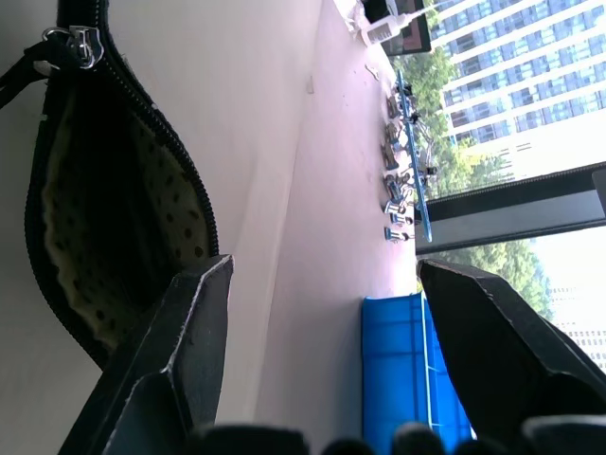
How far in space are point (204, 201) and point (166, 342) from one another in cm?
10.1

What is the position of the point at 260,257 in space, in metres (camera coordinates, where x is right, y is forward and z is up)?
(-0.035, 0.338, -0.027)

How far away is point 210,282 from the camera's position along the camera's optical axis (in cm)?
8.1

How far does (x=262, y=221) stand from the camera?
350mm

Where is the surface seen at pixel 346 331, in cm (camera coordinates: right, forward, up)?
(5.5, 44.0, -12.3)

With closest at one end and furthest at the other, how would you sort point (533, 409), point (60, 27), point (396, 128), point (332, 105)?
point (533, 409), point (60, 27), point (332, 105), point (396, 128)

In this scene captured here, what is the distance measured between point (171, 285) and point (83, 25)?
0.338 feet

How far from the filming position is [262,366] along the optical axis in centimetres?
30.9

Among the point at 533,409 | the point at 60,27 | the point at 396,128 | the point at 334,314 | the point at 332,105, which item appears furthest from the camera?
the point at 396,128

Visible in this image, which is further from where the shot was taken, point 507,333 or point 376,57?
point 376,57

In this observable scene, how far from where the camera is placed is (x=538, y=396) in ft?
0.195

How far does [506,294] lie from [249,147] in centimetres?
31.0

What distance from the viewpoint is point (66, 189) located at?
0.463 feet

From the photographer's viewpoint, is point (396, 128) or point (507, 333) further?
point (396, 128)

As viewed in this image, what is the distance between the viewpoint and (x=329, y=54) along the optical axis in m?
0.589

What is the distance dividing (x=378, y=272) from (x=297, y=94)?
285mm

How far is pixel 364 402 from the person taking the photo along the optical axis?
433 mm

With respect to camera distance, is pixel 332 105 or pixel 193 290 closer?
pixel 193 290

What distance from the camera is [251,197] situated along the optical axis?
343mm

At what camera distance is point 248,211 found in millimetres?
337

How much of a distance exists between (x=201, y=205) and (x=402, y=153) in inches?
25.18

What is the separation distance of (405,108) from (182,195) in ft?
2.186

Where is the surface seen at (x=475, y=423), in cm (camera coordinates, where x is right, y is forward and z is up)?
(3.6, 7.5, -4.0)
